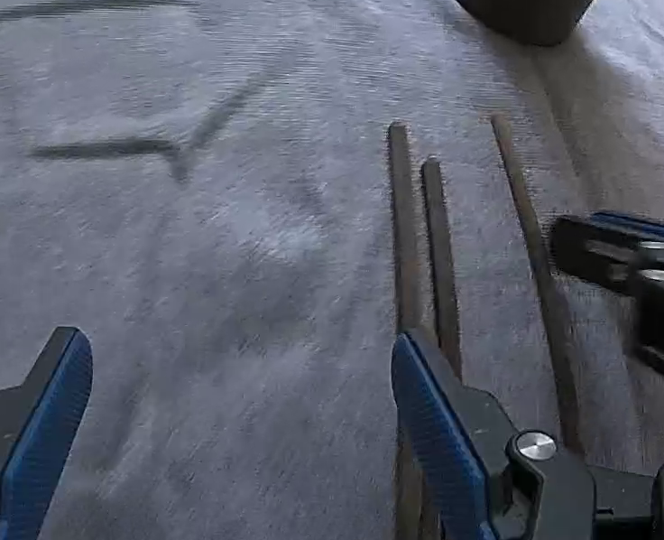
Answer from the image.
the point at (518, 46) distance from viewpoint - 8.7 inches
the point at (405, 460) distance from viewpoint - 5.9 inches
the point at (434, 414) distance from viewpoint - 3.8 inches
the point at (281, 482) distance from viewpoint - 5.5 inches
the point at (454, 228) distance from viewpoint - 7.0 inches
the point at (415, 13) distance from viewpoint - 8.4 inches
